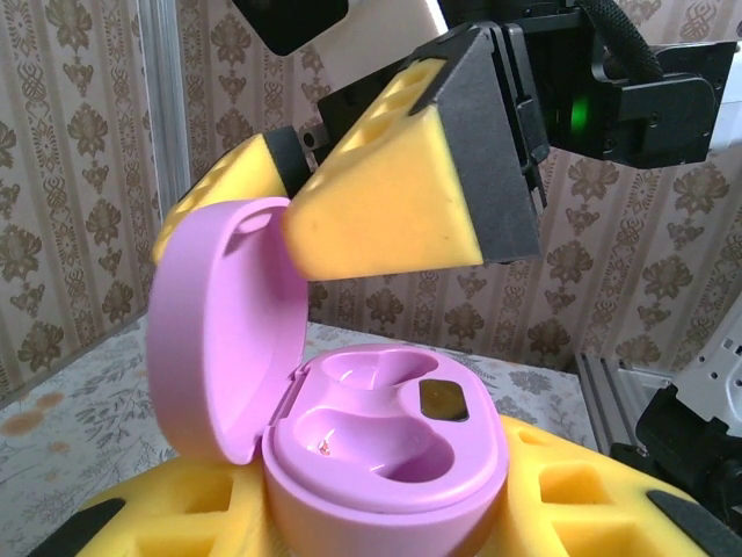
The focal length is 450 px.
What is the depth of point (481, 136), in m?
0.095
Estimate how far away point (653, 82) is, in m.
0.196
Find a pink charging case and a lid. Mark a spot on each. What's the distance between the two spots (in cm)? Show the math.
Pink charging case: at (379, 438), depth ≈ 7.6 cm
Lid: at (230, 295), depth ≈ 7.7 cm
Difference across the image ≈ 3.5 cm
Depth difference = 7.7 - 7.6 = 0.1 cm
Straight-line distance = sqrt(difference across the image^2 + depth difference^2) = sqrt(3.5^2 + 0.1^2) = 3.5 cm
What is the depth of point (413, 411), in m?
0.077
